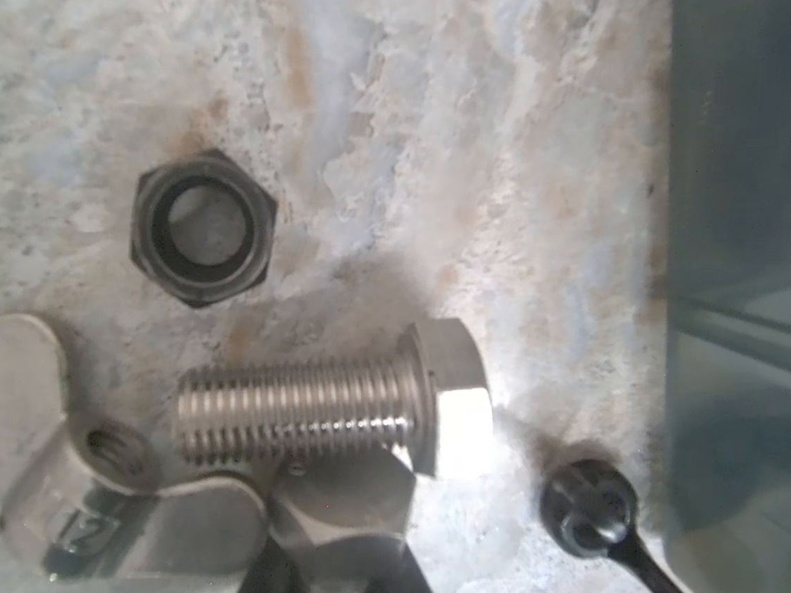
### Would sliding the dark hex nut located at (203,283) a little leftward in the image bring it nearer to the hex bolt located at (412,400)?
no

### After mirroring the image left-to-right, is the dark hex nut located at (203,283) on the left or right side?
right

